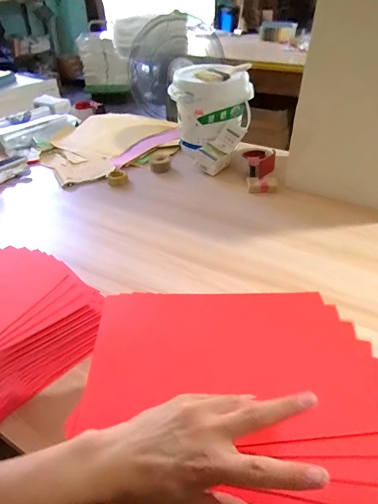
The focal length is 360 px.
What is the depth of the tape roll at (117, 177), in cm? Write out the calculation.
Endpoints: (106, 178), (128, 178)
Actual size ≈ 6.9 cm
Size in pixels = 128 - 106 = 22 px
Distance from the camera = focal length · actual size / size in pixels = 360 · 6.9 / 22 = 112.9 cm
